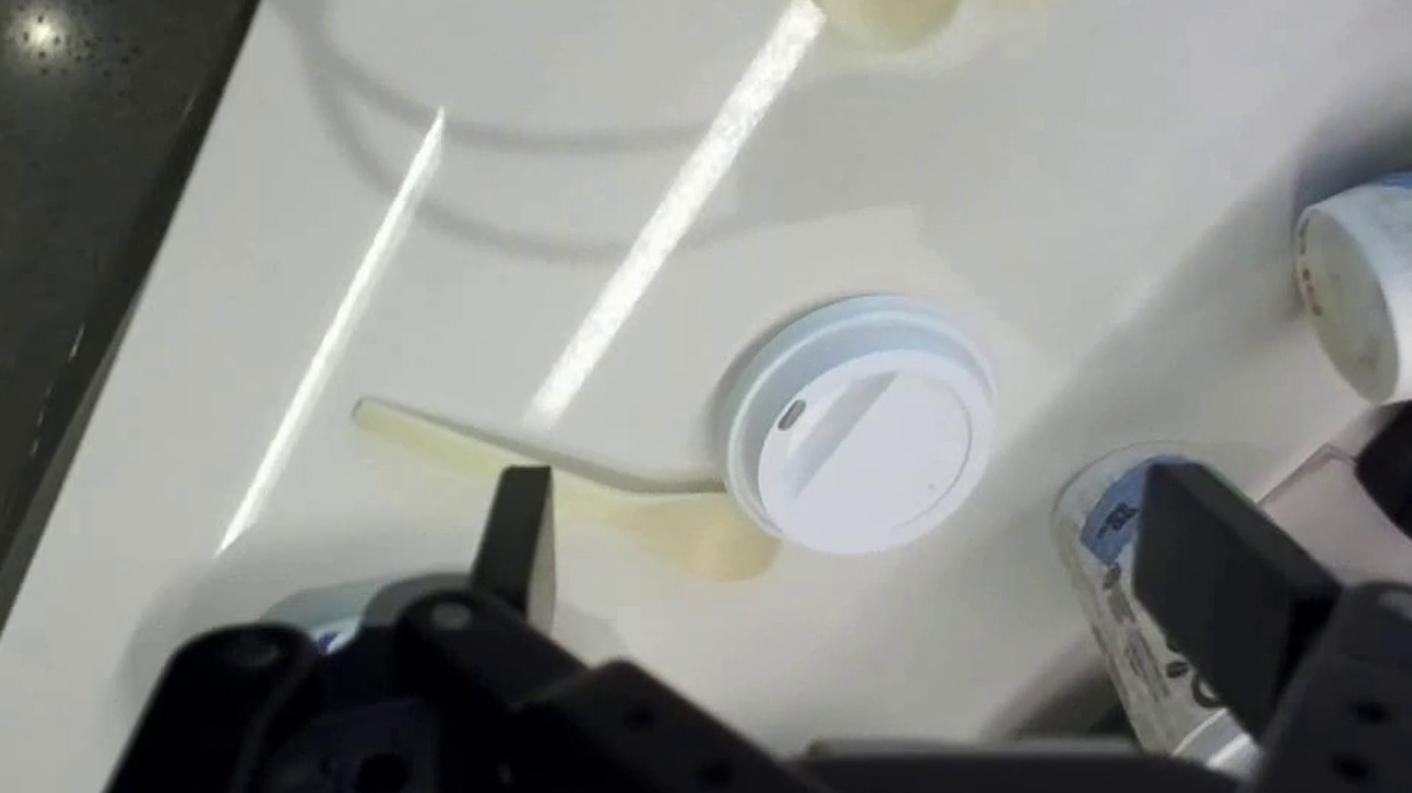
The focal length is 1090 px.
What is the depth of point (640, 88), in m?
0.283
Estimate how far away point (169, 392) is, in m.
0.318
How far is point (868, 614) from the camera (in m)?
0.408
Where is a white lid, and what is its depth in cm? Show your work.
Pixel: (856, 406)
Endpoints: (719, 424), (990, 424)
Span in pixels = 990 − 719 = 271 px
Physical span ≈ 9.2 cm
Depth = focal length × physical span ÷ span in pixels = 1090 × 9.2 ÷ 271 = 37.0 cm
